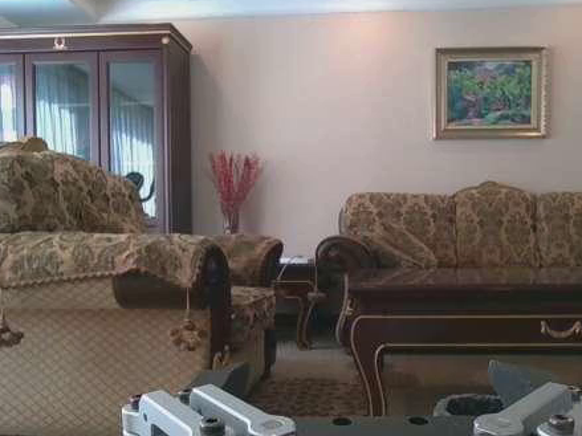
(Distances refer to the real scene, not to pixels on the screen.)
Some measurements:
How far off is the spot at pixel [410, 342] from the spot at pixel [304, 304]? 1.39 m or so.
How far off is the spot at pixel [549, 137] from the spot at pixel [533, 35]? 0.73 m or so.
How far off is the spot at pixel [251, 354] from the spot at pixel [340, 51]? 2.56 m or so.
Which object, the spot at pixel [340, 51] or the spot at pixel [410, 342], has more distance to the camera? The spot at pixel [340, 51] is more distant.
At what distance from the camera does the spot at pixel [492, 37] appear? 3.67 m or so.
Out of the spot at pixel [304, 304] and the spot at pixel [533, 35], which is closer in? The spot at pixel [304, 304] is in front.
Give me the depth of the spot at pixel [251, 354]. Estimated at 2.03 m.
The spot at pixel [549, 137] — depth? The spot at pixel [549, 137] sits about 3.58 m away.
